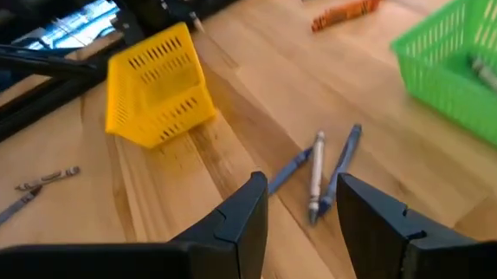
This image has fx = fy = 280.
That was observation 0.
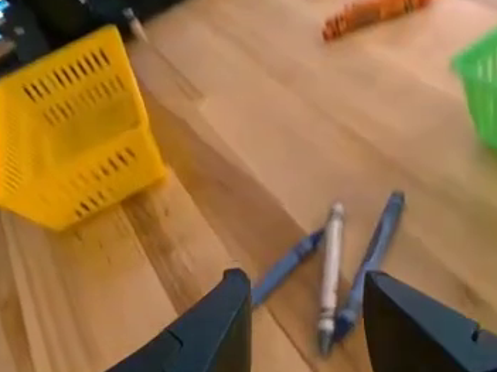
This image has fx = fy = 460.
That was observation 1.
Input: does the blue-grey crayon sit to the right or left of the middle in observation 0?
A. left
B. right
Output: B
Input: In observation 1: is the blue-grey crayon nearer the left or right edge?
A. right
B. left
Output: A
